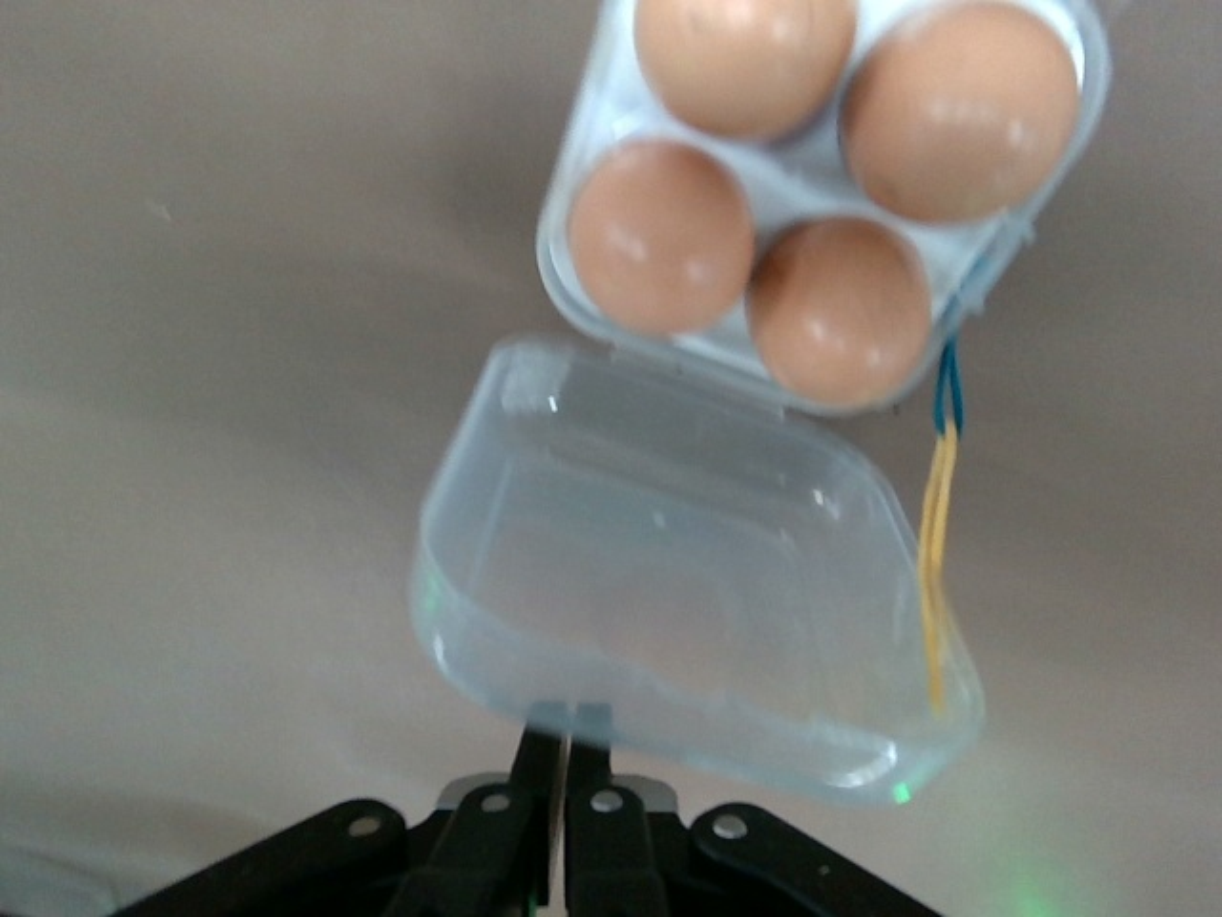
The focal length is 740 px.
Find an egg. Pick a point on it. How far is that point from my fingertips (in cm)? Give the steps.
Where the fingertips would meet: pixel (570, 746), depth: about 16.4 cm
Egg: pixel (739, 67), depth: about 13.1 cm
Forward = object depth - fingertip depth = 13.1 - 16.4 = -3.3 cm
Right of the fingertips: about 3.2 cm
Down from the fingertips: about -13.3 cm
Straight-line distance = sqrt(forward^2 + right^2 + down^2) = sqrt((-3.3)^2 + 3.2^2 + (-13.3)^2) = 14.1 cm
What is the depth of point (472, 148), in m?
0.197
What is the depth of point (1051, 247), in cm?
20.0
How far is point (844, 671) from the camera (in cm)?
21.1
